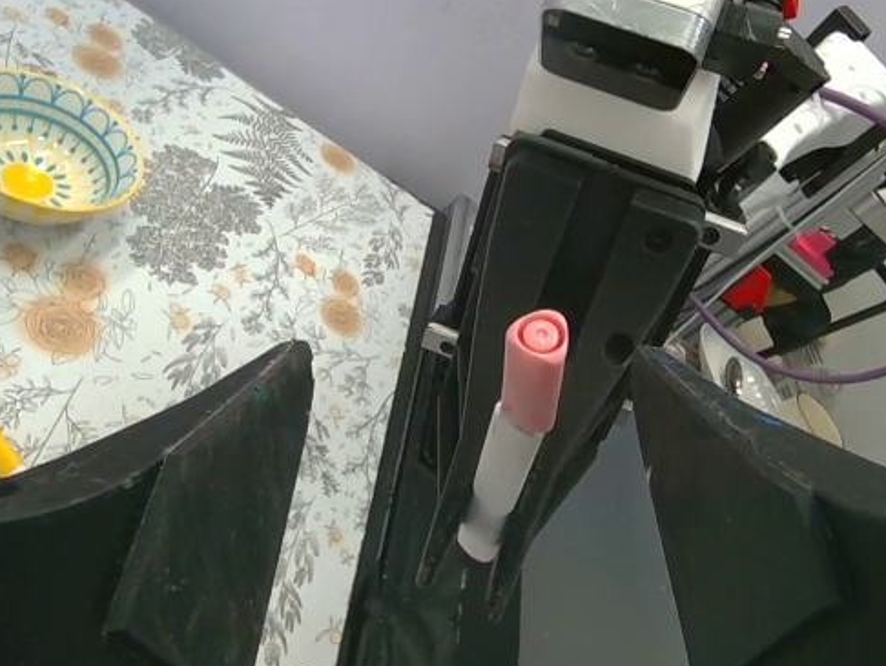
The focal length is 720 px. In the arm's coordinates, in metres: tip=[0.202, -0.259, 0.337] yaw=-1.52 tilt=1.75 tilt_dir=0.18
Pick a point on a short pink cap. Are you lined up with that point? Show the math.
Short pink cap: pixel (536, 338)
Spot straight below the gripper: (469, 357)
Error right in the picture: about 0.004 m
Error up in the picture: about -0.006 m, ignoring height (the point only appears above the landing spot because of the viewpoint)
Picture right, in the arm's axes = (cos(yaw), sin(yaw)) = (cos(-1.52), sin(-1.52)) = (0.051, -0.999)
Picture up, in the arm's axes = (-sin(yaw), cos(yaw)) = (0.999, 0.051)
Move = error right * picture right + error up * picture up = 0.004 * (0.051, -0.999) + (-0.006) * (0.999, 0.051) = (-0.006, -0.004) m
Target = tip + move = (0.202, -0.259) + (-0.006, -0.004) = (0.196, -0.263) m
Length of the move = sqrt((-0.006)^2 + (-0.004)^2) = 0.007 m
Lined up (within 0.02 m)? 0.007 < 0.02, so yes
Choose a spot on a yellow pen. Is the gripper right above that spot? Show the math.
Yellow pen: pixel (2, 457)
Spot straight below the gripper: (469, 357)
Error right in the picture: about -0.081 m
Error up in the picture: about 0.124 m, ignoring height (the point only appears below the landing spot because of the viewpoint)
Picture right, in the arm's axes = (cos(yaw), sin(yaw)) = (cos(-1.52), sin(-1.52)) = (0.051, -0.999)
Picture up, in the arm's axes = (-sin(yaw), cos(yaw)) = (0.999, 0.051)
Move = error right * picture right + error up * picture up = -0.081 * (0.051, -0.999) + 0.124 * (0.999, 0.051) = (0.120, 0.087) m
Target = tip + move = (0.202, -0.259) + (0.120, 0.087) = (0.322, -0.172) m
Length of the move = sqrt(0.120^2 + 0.087^2) = 0.148 m
Lined up (within 0.02 m)? 0.148 >= 0.02, so no
